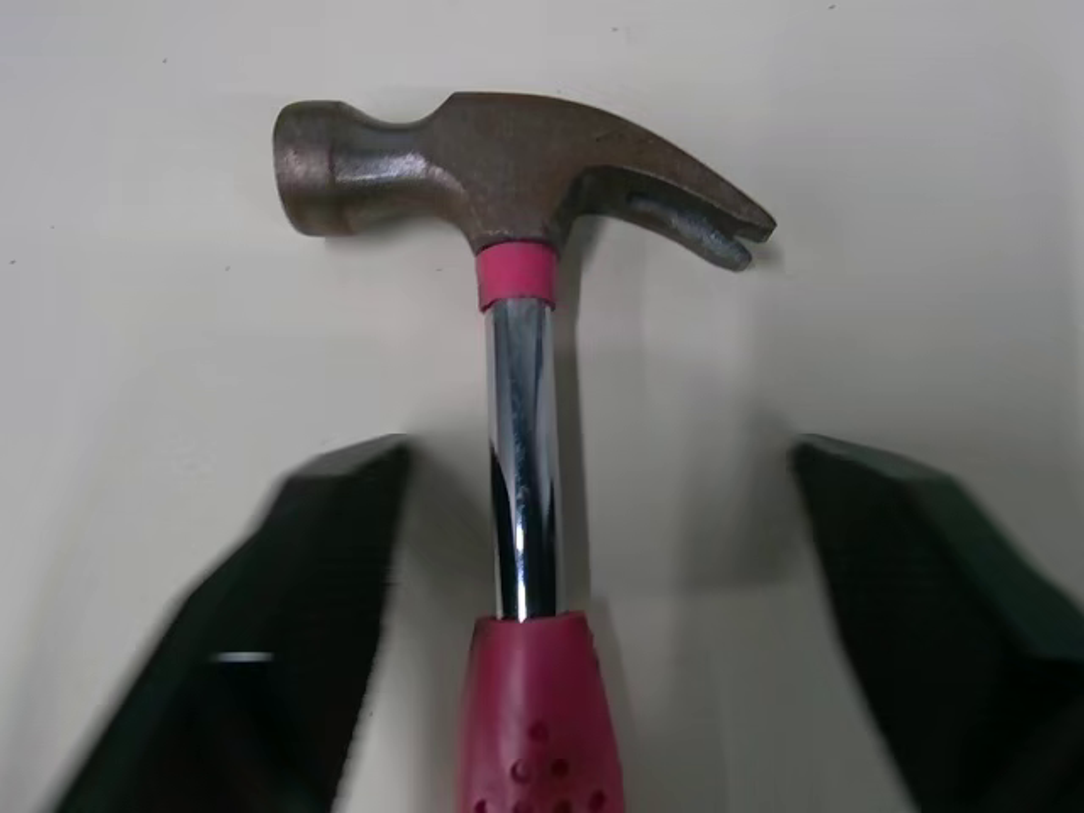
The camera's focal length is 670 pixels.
In the real world, how long is the thin metal shaft?
Answer: about 0.044 m
Depth estimate for the thin metal shaft, please.
Answer: about 0.094 m
